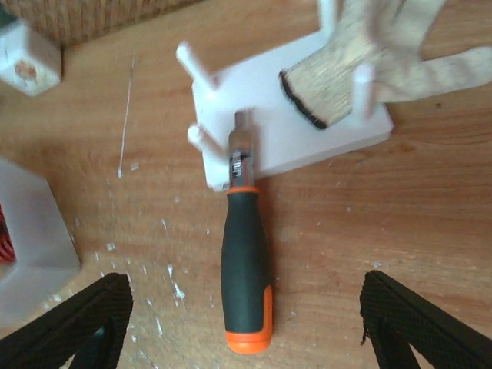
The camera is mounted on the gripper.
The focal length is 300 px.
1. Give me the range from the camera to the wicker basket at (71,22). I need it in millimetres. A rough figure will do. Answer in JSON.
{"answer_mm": 379}
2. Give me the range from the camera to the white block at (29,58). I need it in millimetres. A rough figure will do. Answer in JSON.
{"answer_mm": 361}
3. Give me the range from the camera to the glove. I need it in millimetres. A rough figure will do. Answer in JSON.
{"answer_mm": 249}
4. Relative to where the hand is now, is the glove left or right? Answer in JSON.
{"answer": "right"}
